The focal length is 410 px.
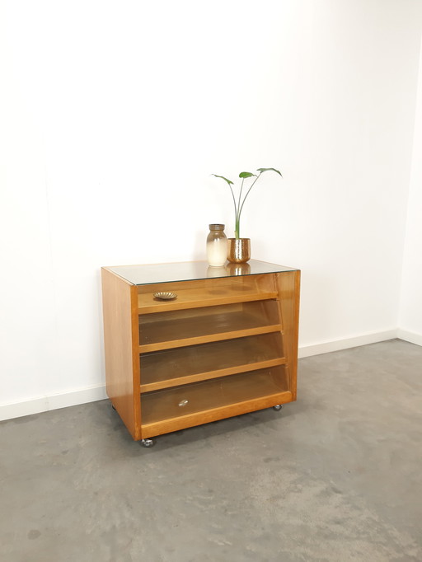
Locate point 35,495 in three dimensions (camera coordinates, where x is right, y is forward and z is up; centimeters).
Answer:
(-74, 173, -90)

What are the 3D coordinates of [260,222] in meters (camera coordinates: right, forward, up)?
(0.36, 2.97, 0.42)

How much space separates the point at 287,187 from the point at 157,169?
102 centimetres

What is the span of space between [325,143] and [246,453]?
2320mm

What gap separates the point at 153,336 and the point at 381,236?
7.92 feet

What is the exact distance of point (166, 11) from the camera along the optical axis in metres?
2.43

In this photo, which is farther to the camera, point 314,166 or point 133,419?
point 314,166

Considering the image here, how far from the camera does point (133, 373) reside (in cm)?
196

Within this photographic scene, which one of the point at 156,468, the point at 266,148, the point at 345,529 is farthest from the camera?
the point at 266,148

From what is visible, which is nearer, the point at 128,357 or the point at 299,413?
the point at 128,357

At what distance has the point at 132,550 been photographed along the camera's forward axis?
1.46m

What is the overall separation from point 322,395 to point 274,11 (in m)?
2.57

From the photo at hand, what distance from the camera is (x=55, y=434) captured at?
2.18 m

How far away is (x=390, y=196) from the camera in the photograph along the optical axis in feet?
11.8

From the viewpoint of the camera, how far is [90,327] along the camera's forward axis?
2.52 m

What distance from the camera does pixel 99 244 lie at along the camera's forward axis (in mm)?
2473

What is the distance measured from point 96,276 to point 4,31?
1345 mm

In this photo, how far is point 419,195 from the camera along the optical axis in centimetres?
362

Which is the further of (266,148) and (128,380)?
(266,148)

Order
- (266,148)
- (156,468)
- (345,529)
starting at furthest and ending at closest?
(266,148) → (156,468) → (345,529)

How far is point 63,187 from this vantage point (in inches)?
91.8

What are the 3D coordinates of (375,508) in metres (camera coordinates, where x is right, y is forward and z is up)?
(0.67, 1.67, -0.92)

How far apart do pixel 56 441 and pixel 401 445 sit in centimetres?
177
